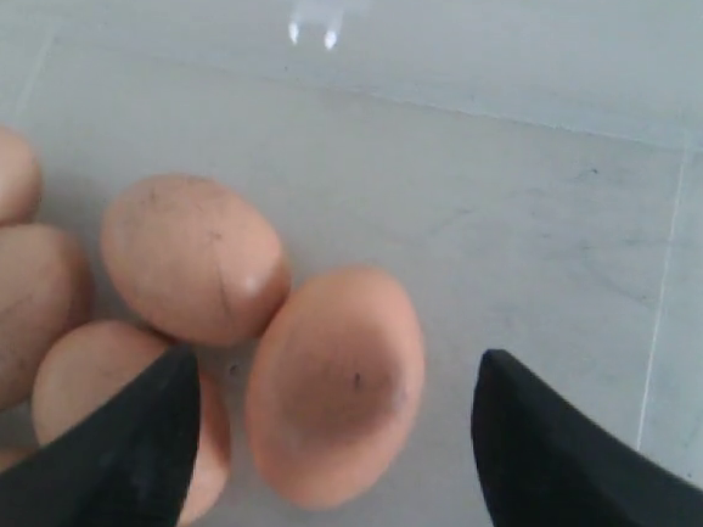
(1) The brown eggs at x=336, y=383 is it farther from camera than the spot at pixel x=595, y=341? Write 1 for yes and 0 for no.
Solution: 0
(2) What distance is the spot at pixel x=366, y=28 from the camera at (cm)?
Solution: 21.0 centimeters
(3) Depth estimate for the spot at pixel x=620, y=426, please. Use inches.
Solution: 6.4 inches
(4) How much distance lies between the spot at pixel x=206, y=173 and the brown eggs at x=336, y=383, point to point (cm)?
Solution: 10.5 centimeters
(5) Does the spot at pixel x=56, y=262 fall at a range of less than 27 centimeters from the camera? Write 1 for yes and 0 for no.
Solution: 1
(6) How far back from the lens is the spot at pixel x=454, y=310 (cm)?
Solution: 17.9 centimeters
